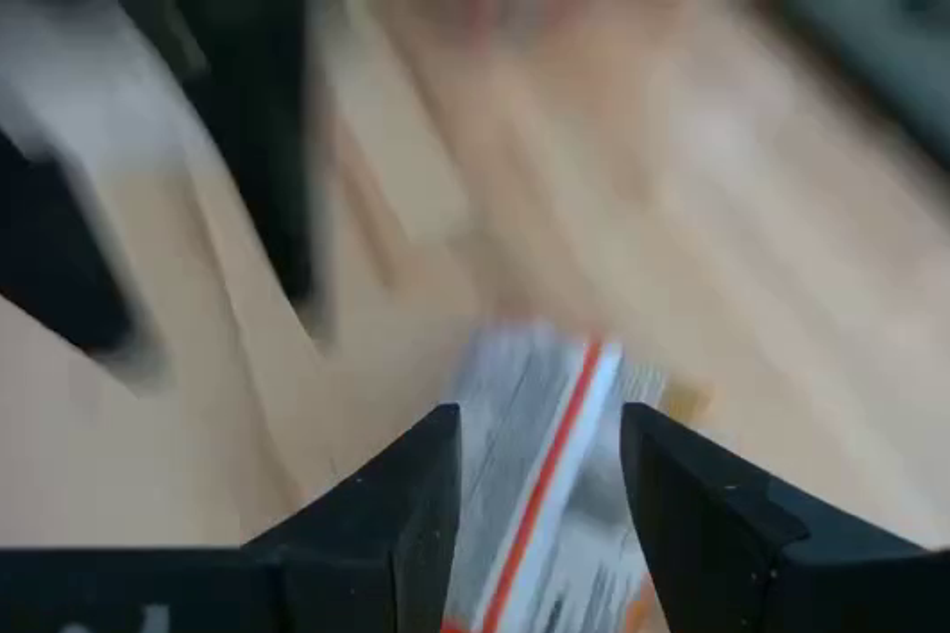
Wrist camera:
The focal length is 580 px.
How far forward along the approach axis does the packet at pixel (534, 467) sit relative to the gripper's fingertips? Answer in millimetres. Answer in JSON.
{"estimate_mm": 92}
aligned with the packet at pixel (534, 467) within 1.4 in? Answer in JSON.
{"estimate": false}
